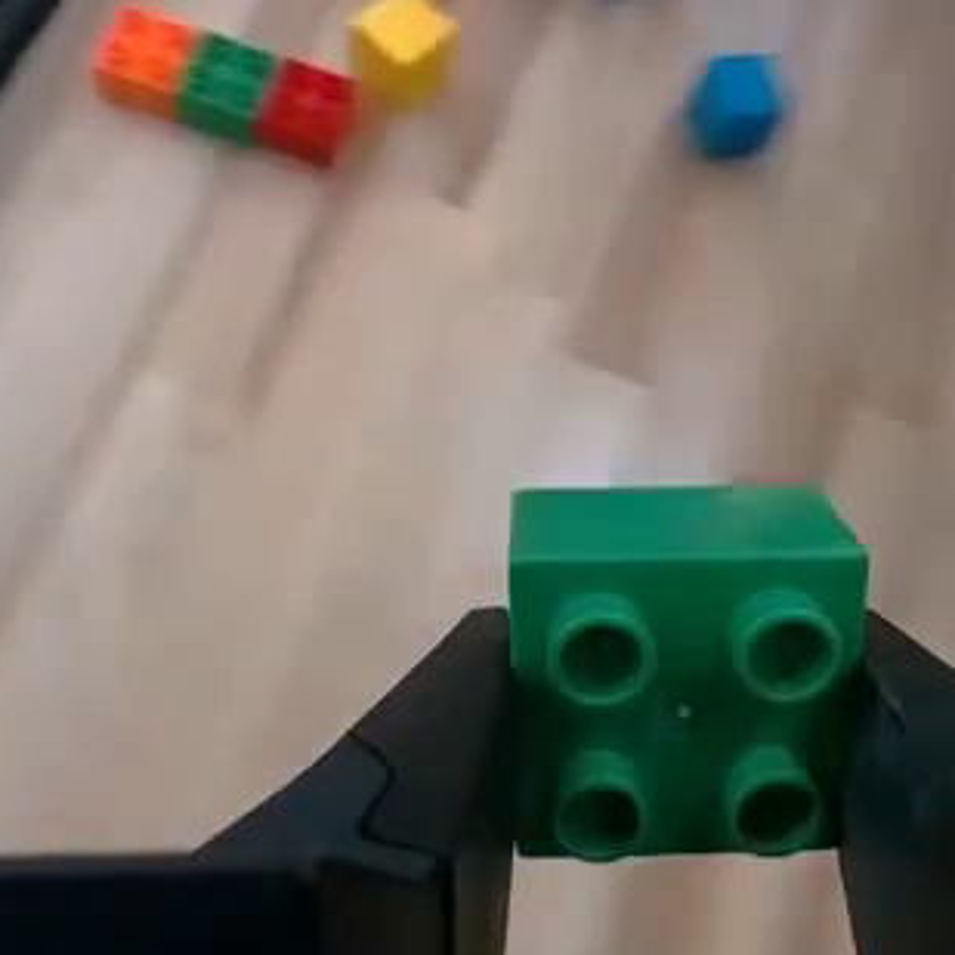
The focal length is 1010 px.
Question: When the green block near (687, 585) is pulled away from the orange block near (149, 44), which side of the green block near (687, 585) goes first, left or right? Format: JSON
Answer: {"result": "right"}

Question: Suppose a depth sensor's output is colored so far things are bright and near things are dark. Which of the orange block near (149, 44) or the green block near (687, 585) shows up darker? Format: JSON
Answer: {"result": "the green block"}

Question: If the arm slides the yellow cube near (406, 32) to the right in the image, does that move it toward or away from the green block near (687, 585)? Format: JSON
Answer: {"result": "toward"}

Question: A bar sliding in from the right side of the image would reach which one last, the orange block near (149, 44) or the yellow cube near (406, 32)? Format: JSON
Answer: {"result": "the orange block"}

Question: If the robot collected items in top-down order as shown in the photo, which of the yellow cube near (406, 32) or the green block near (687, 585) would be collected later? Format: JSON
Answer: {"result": "the green block"}

